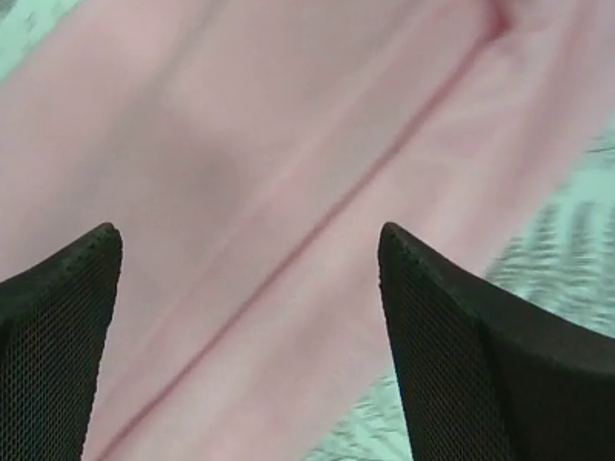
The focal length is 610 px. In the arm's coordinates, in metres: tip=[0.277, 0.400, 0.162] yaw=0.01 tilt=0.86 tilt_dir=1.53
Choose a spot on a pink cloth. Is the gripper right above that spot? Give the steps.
Pink cloth: at (391, 16)
Spot straight below the gripper: (236, 196)
Gap right in the picture ~ 0.075 m
Gap up in the picture ~ 0.086 m
Picture right, in the arm's axes = (cos(yaw), sin(yaw)) = (cos(0.01), sin(0.01)) = (1.000, 0.010)
Picture up, in the arm's axes = (-sin(yaw), cos(yaw)) = (-0.010, 1.000)
Move = gap right * picture right + gap up * picture up = 0.075 * (1.000, 0.010) + 0.086 * (-0.010, 1.000) = (0.074, 0.087) m
New position = tip + move = (0.277, 0.400) + (0.074, 0.087) = (0.351, 0.487) m
Distance to move = sqrt(0.074**2 + 0.087**2) = 0.114 m
Lined up (within 0.02 m)? 0.114 >= 0.02, so no
